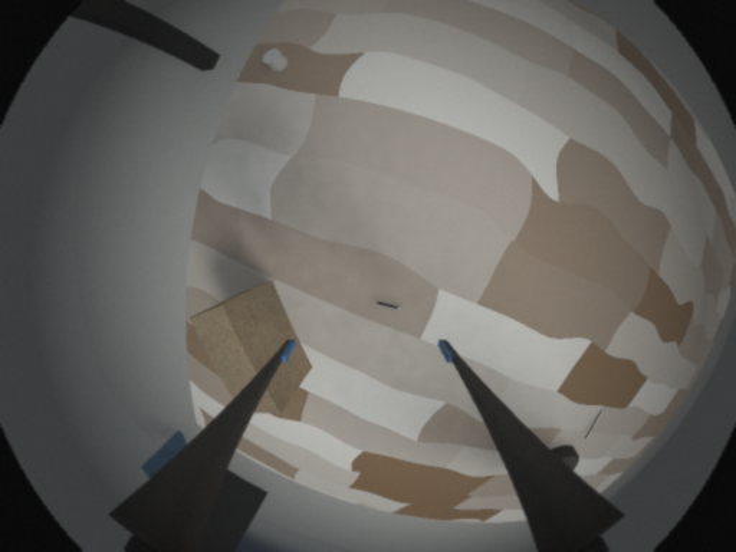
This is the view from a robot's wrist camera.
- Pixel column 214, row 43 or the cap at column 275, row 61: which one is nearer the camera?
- the cap at column 275, row 61
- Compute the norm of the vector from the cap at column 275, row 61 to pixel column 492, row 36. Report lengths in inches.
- 7.3 in
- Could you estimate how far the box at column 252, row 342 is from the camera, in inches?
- 6.0 in
